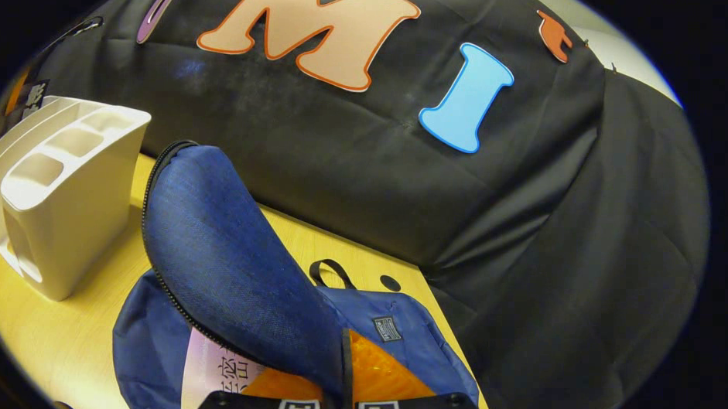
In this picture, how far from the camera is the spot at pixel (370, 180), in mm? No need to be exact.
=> Close to 546 millimeters.
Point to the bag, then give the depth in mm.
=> (152, 352), 118 millimeters
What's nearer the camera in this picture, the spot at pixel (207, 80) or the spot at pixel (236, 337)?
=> It's the spot at pixel (236, 337).
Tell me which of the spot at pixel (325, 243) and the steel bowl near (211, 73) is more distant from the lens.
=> I can't see the steel bowl here.
